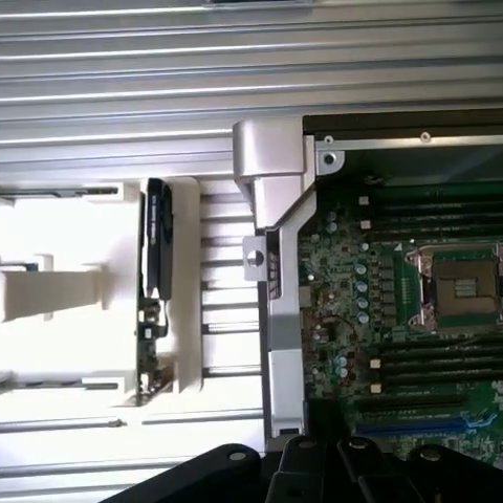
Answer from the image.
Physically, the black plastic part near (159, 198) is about 8.8 centimetres in length.
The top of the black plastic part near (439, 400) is 1.9 centimetres above the table.
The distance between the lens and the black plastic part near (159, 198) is 30.5 centimetres.
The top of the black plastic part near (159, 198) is 7.9 centimetres above the table.
